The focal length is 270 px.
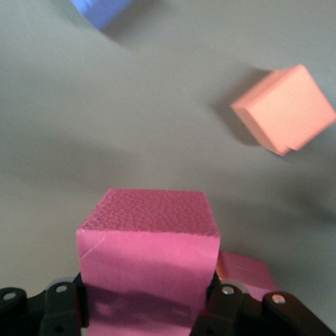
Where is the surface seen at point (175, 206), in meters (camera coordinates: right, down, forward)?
(0.004, 0.021, 0.146)

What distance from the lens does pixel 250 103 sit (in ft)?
0.80

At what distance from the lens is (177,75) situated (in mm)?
294

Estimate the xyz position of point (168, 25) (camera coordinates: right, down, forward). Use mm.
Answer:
(0, -149, 282)

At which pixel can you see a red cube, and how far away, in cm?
[145,246], 11.2 cm

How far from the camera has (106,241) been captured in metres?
0.11

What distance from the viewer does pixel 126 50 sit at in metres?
0.29

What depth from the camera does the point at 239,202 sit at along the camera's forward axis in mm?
329

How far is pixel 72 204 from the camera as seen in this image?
33.4 centimetres

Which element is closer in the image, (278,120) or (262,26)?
(278,120)

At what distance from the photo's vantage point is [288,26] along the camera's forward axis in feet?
0.92

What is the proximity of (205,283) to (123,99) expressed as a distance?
0.23 m

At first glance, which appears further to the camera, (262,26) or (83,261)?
(262,26)

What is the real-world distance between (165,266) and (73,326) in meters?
0.04

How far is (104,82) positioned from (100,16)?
0.06 meters

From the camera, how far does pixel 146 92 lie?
0.30 metres

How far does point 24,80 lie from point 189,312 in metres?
0.29

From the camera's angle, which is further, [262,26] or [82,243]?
[262,26]
